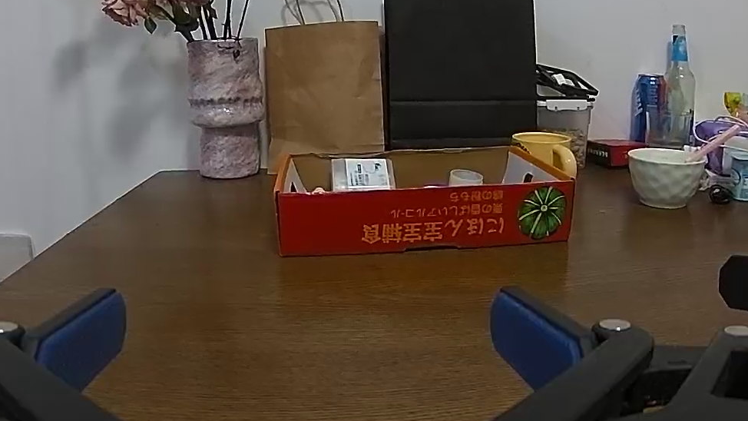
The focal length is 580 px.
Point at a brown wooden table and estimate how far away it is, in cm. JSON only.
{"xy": [313, 330], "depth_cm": 44.2}
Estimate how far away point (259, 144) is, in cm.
106.0
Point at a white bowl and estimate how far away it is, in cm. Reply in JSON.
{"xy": [668, 178], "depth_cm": 66.6}
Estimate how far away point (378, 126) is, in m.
0.987
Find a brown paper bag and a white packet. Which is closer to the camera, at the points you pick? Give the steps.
Brown paper bag: at (325, 88), depth ≈ 100.4 cm
White packet: at (363, 173), depth ≈ 77.4 cm
Depths: 77.4 < 100.4
Closer: white packet
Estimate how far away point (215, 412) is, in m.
0.337
